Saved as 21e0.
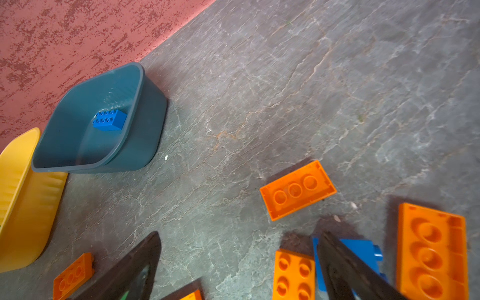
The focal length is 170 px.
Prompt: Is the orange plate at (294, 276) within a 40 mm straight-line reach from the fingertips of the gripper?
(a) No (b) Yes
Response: a

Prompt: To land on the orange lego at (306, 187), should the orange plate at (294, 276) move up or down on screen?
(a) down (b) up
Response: b

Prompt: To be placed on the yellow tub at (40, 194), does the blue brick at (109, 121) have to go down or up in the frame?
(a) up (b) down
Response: b

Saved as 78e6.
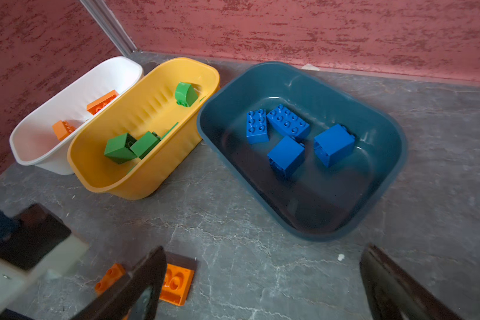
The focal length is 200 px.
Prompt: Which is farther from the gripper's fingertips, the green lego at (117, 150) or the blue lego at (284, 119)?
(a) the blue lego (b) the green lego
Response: b

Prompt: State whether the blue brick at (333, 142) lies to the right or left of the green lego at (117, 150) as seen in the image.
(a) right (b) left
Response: a

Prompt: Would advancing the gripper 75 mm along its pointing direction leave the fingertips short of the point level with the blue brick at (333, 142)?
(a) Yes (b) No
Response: a

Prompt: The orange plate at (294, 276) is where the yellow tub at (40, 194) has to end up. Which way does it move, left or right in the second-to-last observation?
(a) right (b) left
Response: a

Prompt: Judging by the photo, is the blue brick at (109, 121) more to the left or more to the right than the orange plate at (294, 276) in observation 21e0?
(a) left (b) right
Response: a

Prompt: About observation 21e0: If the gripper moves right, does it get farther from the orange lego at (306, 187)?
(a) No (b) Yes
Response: a

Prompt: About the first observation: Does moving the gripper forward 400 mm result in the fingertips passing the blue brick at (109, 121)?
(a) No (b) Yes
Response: b

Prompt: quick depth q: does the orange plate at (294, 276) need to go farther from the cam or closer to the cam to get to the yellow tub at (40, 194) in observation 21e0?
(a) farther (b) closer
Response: a

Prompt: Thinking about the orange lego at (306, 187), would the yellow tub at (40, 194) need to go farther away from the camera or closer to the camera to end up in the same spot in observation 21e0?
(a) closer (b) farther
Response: a

